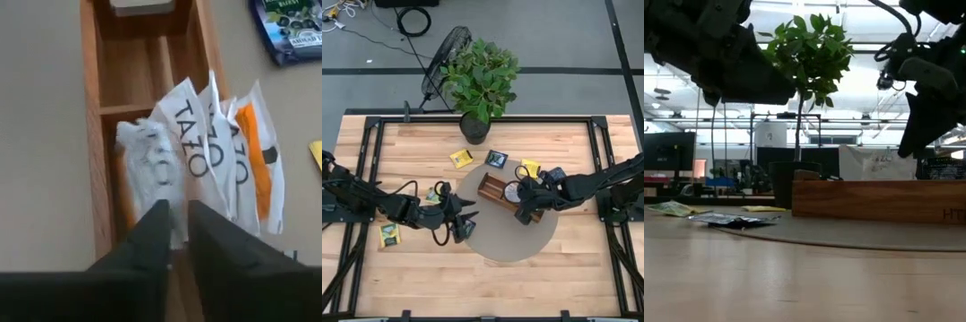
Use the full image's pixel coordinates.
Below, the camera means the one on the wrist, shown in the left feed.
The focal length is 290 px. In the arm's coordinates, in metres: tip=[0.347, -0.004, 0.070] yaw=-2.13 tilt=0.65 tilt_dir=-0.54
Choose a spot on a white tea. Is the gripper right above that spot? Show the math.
White tea: pixel (205, 152)
Where the gripper would land: (171, 227)
Gap right in the image ≈ 0.011 m
Gap up in the image ≈ 0.024 m
Image right, in the arm's axes = (cos(yaw), sin(yaw)) = (cos(-2.13), sin(-2.13)) = (-0.531, -0.848)
Image up, in the arm's axes = (-sin(yaw), cos(yaw)) = (0.848, -0.531)
Move = gap right × image right + gap up × image up = 0.011 × (-0.531, -0.848) + 0.024 × (0.848, -0.531) = (0.015, -0.022) m
Target = tip + move = (0.347, -0.004) + (0.015, -0.022) = (0.362, -0.026) m
Distance to move = √(0.015² + (-0.022)²) = 0.027 m
Lined up (within 0.02 m)? 0.027 ≥ 0.02, so no
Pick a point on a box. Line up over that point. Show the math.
Box: pixel (95, 134)
Where the gripper would land: (171, 227)
Gap right in the image ≈ -0.041 m
Gap up in the image ≈ 0.044 m
Image right, in the arm's axes = (cos(yaw), sin(yaw)) = (cos(-2.13), sin(-2.13)) = (-0.531, -0.848)
Image up, in the arm's axes = (-sin(yaw), cos(yaw)) = (0.848, -0.531)
Move = gap right × image right + gap up × image up = -0.041 × (-0.531, -0.848) + 0.044 × (0.848, -0.531) = (0.059, 0.011) m
Target = tip + move = (0.347, -0.004) + (0.059, 0.011) = (0.406, 0.007) m
Distance to move = √(0.059² + 0.011²) = 0.060 m
Lined up to begin with (within 0.02 m)? 0.060 ≥ 0.02, so no
